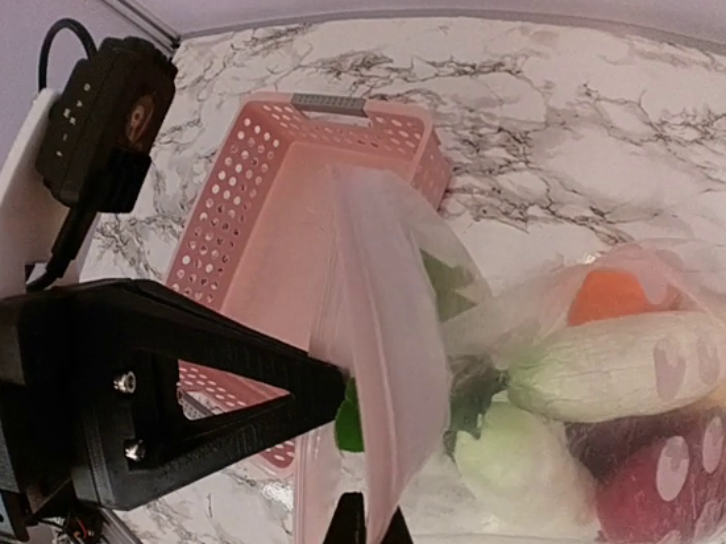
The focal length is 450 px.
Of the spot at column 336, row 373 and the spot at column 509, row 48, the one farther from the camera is the spot at column 509, row 48.
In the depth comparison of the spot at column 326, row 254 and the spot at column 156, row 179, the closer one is the spot at column 326, row 254.
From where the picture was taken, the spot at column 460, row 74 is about 41.4 centimeters away.
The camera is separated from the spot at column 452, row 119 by 40.6 centimeters.
